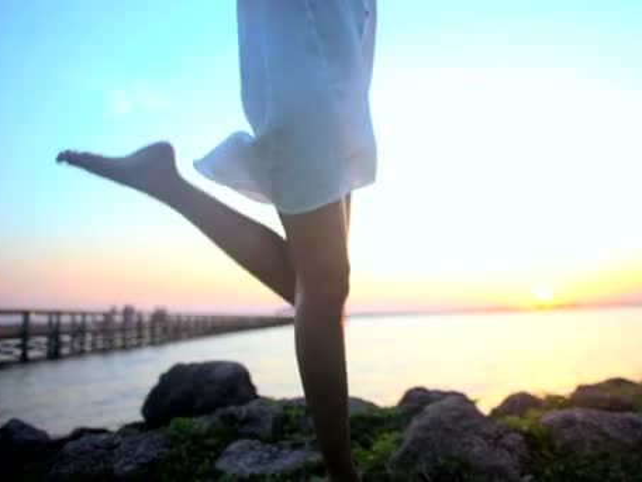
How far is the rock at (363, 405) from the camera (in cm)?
565.2
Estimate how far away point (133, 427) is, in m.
6.938
